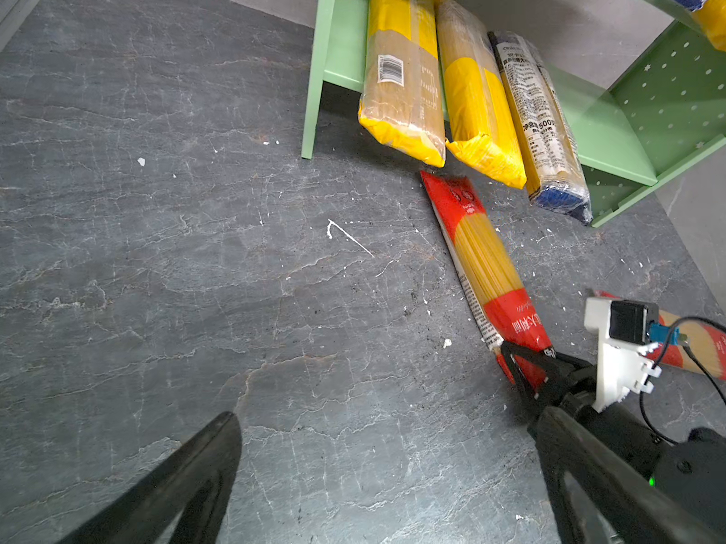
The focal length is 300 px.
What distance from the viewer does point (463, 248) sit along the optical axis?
37.5 centimetres

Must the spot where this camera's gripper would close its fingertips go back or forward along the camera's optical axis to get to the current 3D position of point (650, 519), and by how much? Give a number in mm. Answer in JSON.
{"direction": "back", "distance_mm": 42}

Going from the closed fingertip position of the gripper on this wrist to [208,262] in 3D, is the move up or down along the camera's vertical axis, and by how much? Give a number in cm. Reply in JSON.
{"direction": "up", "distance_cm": 5.6}

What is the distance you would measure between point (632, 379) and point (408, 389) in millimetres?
203

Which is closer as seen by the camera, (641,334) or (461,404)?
(641,334)

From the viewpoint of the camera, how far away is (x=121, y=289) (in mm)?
289

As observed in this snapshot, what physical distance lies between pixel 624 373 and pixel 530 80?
1.019ft

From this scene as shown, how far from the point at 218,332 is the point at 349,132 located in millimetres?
306

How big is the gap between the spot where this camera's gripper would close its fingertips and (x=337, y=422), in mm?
211

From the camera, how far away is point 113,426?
251 millimetres

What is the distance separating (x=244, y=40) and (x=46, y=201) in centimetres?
32.7

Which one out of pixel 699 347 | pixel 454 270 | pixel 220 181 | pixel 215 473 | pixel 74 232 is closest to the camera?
pixel 215 473

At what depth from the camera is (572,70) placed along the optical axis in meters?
0.620

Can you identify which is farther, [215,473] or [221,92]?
[221,92]

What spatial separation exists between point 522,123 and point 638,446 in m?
0.296

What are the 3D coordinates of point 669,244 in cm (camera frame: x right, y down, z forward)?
(63.3, -5.2, 56.8)

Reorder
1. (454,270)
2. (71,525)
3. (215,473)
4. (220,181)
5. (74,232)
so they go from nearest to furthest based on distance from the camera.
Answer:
(215,473), (71,525), (74,232), (220,181), (454,270)

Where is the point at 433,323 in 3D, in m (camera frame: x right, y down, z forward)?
(0.084, 0.056, 0.353)

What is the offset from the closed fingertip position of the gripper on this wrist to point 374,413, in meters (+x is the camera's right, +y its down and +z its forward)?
(0.004, 0.080, 0.203)

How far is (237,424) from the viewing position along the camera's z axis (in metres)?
0.100

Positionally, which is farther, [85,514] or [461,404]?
[461,404]

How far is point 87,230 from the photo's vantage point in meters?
0.301

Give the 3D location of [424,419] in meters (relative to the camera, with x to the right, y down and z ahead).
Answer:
(0.063, 0.138, 0.308)

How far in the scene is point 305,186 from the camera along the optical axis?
0.383 meters

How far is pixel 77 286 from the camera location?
11.09 inches

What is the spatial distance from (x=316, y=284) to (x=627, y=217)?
63.6 cm

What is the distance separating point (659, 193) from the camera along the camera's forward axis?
2.225ft
